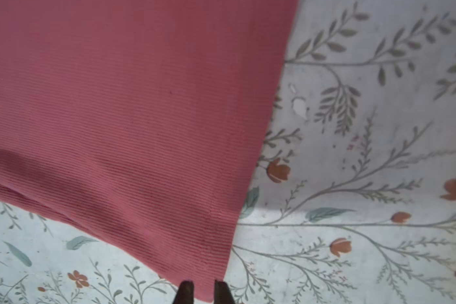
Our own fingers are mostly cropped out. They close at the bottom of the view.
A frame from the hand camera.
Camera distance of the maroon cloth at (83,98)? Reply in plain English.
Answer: That's 12.1 cm.
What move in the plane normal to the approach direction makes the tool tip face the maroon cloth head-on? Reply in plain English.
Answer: You'd go 6.7 cm left and 6.8 cm up.
